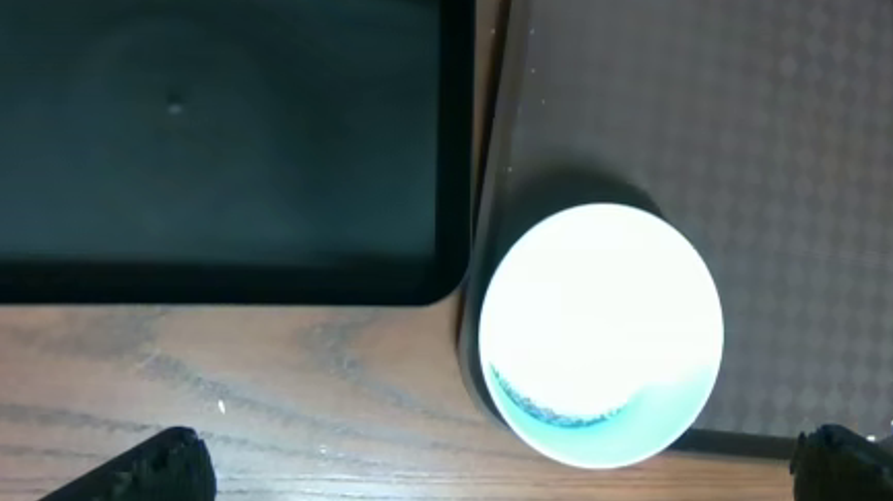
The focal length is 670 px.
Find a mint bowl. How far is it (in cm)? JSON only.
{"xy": [605, 332], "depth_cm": 34.3}
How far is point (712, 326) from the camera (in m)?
0.319
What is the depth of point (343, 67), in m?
0.330
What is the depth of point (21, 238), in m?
0.289
